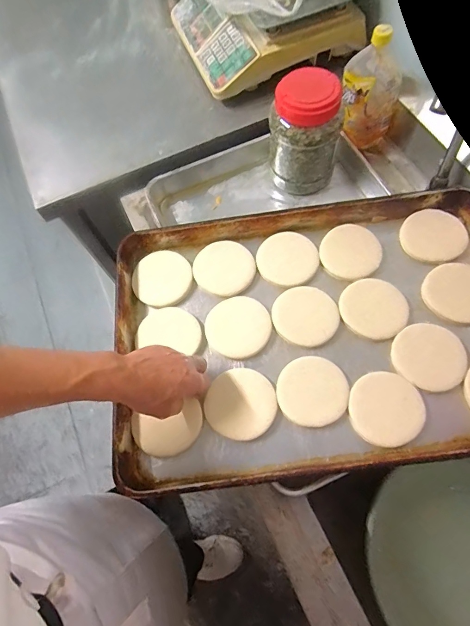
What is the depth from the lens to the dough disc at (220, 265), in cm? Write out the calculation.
Edge pixels: (192, 269), (256, 269)
Actual span parallel to the image plane ≈ 11.1 cm
Span in pixels = 256 - 192 = 64 px
Focal length ≈ 370 px
Depth = focal length · actual span / span in pixels = 370 · 11.1 / 64 = 64.2 cm
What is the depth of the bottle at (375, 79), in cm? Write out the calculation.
Edge pixels: (374, 28), (374, 146)
Actual span parallel to the image plane ≈ 23.0 cm
Span in pixels = 146 - 28 = 118 px
Depth = focal length · actual span / span in pixels = 370 · 23.0 / 118 = 72.1 cm
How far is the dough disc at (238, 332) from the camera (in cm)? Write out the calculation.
Edge pixels: (204, 328), (272, 328)
Actual span parallel to the image plane ≈ 10.9 cm
Span in pixels = 272 - 204 = 68 px
Depth = focal length · actual span / span in pixels = 370 · 10.9 / 68 = 59.3 cm
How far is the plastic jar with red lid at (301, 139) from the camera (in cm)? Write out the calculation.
Edge pixels: (305, 66), (305, 195)
Actual span parallel to the image plane ≈ 24.4 cm
Span in pixels = 195 - 66 = 129 px
Depth = focal length · actual span / span in pixels = 370 · 24.4 / 129 = 70.0 cm
